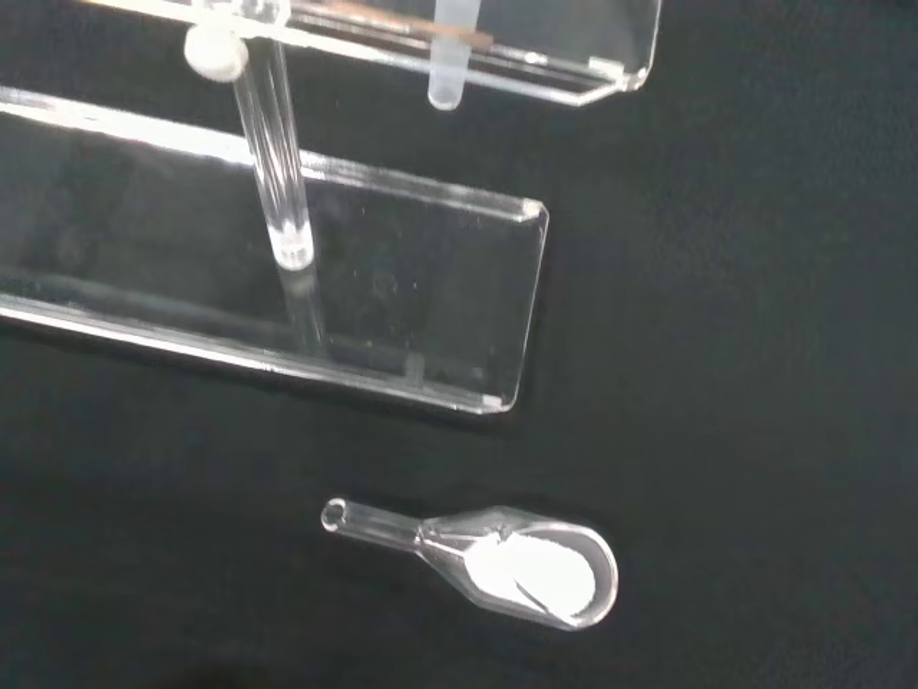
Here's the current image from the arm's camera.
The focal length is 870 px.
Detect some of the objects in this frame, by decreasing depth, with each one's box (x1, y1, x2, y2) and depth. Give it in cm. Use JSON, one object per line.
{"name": "glass weighing funnel", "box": [321, 498, 618, 630], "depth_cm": 31.3}
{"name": "white powder", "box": [465, 534, 595, 617], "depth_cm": 31.3}
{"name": "translucent plastic tube", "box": [427, 0, 481, 111], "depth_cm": 18.2}
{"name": "glass weighing funnel", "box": [83, 0, 661, 109], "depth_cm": 17.8}

